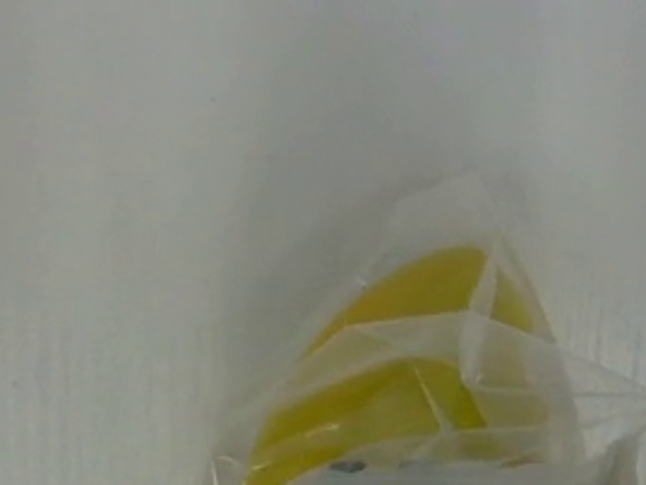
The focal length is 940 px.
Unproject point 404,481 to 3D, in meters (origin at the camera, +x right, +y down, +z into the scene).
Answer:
(0.012, 0.034, 0.132)

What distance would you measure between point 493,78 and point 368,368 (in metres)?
0.083

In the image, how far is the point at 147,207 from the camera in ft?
0.787

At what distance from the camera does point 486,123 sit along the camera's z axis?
0.799 ft

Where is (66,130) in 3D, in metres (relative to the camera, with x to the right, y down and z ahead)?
(-0.063, -0.027, 0.241)

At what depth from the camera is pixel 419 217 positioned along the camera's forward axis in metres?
0.241

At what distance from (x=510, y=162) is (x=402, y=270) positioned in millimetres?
40

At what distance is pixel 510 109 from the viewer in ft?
0.801

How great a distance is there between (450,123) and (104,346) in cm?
10.4

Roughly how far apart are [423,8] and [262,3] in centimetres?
4.1

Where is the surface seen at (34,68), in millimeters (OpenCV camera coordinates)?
(-71, -42, 243)

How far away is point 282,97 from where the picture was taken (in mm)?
243

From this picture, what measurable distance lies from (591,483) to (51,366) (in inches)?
5.41

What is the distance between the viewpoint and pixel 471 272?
235mm

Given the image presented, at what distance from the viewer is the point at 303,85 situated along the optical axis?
0.799 ft

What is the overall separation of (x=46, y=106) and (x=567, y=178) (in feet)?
0.434

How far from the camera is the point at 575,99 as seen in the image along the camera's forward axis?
245 millimetres

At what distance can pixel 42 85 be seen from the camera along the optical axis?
0.242 meters
